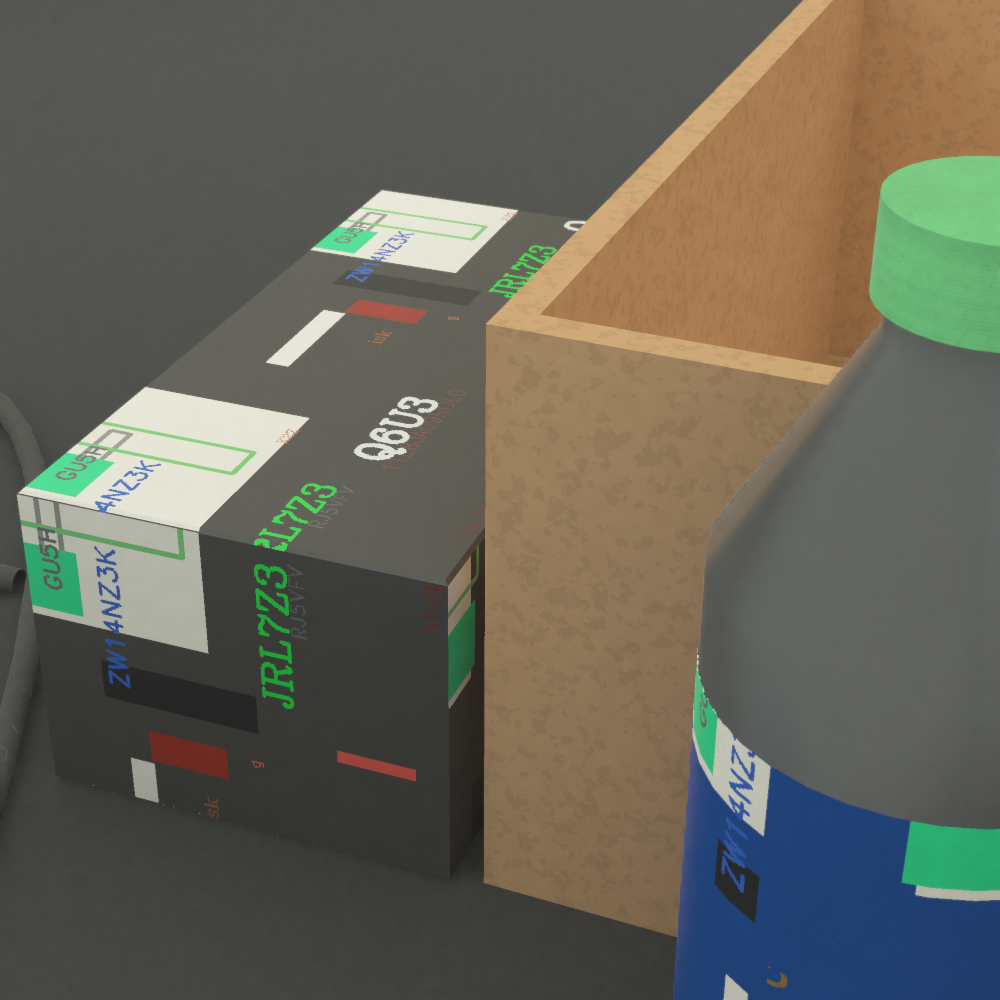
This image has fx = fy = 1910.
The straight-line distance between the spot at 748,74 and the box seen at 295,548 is 6.3 inches.
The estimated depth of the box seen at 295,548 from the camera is 13.7 inches.
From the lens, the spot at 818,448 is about 9.4 inches away.
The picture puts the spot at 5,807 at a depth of 15.4 inches.
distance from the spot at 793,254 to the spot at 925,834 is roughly 11.2 inches
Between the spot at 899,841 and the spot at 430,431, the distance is 6.8 inches.
